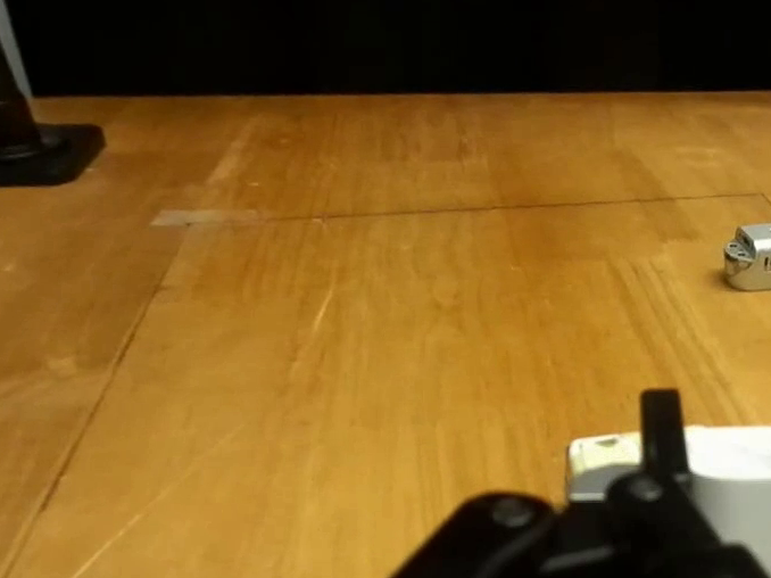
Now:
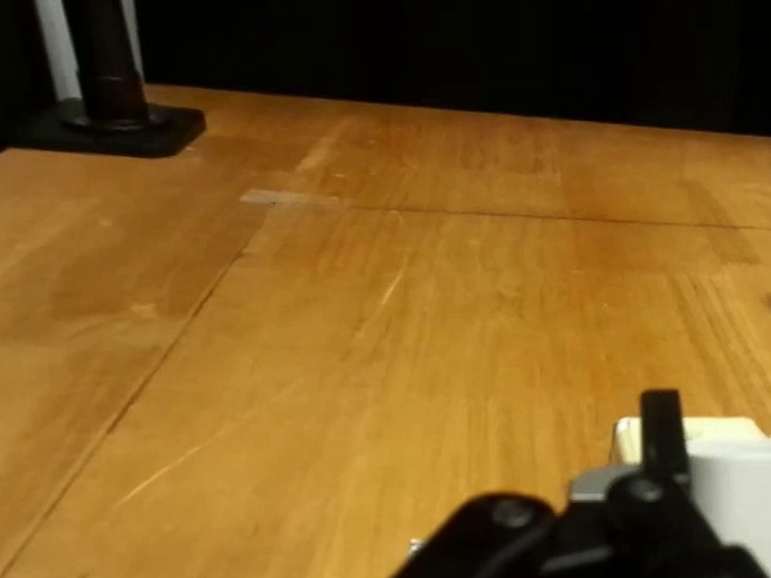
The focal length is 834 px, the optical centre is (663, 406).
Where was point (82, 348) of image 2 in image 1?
[2, 417]
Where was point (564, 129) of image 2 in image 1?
[486, 104]
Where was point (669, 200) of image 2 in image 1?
[601, 176]
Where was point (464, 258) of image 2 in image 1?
[395, 266]
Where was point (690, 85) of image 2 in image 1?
[612, 45]
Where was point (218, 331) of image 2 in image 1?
[145, 380]
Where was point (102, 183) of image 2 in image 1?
[1, 221]
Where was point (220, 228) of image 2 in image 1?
[133, 259]
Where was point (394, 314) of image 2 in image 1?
[328, 339]
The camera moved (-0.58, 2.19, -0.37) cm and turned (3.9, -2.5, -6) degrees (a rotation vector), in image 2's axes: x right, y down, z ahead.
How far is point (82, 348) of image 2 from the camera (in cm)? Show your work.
In image 1: (2, 417)
Lens distortion: small
Corrected for the turn = (2, 417) rotated by (-3.9, 2.5, 6) degrees = (58, 407)
Parallax in y = 407 - 348 = 59 px
Pixels from centre = 407 - 406 = 1 px
Depth = (focal length * move down - pixels from centre * move ahead) / parallax = (834 * 2.19 - 1 * (-0.37)) / 59 = (1826.46 - (-0.37)) / 59 = 1826.83 / 59 = 31.0 cm
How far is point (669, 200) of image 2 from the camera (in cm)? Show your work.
In image 1: (601, 176)
Lens distortion: small
Corrected for the turn = (601, 176) rotated by (-3.9, 2.5, 6) degrees = (659, 233)
Parallax in y = 233 - 200 = 33 px
Pixels from centre = 233 - 406 = -173 px
Depth = (focal length * move down - pixels from centre * move ahead) / parallax = (834 * 2.19 - (-173) * (-0.37)) / 33 = (1826.46 - 64.01) / 33 = 1762.45 / 33 = 53.4 cm
